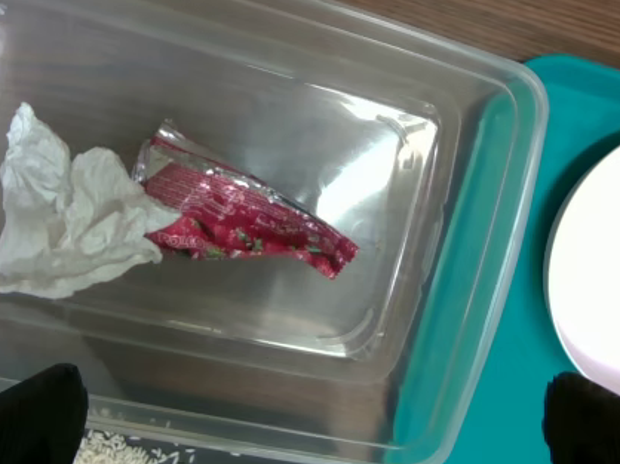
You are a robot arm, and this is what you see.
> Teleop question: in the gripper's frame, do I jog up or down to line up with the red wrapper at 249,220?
Move down.
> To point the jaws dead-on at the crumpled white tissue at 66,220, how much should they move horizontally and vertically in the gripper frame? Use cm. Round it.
You'd move 13 cm left and 4 cm down.
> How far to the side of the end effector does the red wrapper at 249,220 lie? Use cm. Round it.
Estimate: 4 cm left.
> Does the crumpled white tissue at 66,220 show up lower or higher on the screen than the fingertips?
In the photo, the crumpled white tissue at 66,220 appears higher than the fingertips.
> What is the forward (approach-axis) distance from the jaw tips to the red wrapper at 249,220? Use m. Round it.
0.16 m or so.
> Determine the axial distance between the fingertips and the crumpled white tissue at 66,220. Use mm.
Close to 149 mm.
